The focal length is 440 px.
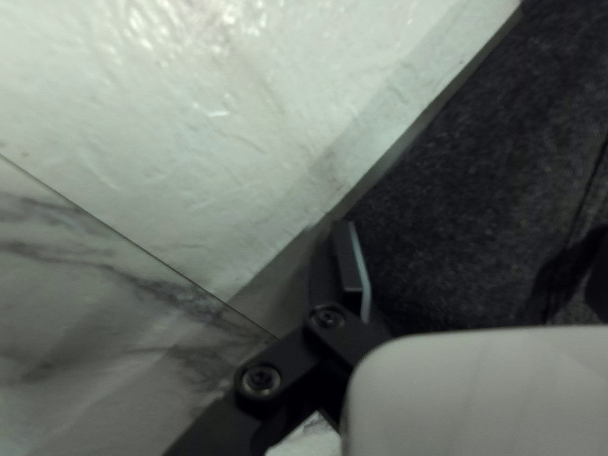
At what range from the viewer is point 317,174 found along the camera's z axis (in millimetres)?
138

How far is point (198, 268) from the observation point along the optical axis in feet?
0.413

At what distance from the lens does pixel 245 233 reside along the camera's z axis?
13.1cm

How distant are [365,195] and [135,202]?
0.274 ft

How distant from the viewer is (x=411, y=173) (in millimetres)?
156

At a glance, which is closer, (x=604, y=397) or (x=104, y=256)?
(x=604, y=397)

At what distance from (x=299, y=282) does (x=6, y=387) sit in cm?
9.4

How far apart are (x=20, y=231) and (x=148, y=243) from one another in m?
0.029

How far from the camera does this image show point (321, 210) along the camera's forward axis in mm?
149

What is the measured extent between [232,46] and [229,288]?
0.073 metres

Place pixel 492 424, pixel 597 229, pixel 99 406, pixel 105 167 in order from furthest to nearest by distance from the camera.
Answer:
1. pixel 597 229
2. pixel 99 406
3. pixel 105 167
4. pixel 492 424

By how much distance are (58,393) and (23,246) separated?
0.049 meters

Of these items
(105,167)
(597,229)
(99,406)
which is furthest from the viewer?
(597,229)

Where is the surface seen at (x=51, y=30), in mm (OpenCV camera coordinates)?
(-43, -33, 74)

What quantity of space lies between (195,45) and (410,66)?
0.246ft

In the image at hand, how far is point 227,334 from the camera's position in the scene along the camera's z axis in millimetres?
151

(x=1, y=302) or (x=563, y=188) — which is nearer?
(x=1, y=302)

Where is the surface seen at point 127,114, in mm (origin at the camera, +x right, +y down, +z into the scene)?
(-36, -23, 90)

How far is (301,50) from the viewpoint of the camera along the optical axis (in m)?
0.110

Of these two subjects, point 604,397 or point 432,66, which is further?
point 432,66

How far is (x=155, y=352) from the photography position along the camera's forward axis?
133mm

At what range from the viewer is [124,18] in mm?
80

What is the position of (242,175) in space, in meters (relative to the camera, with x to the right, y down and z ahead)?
(-0.016, -0.014, 0.118)
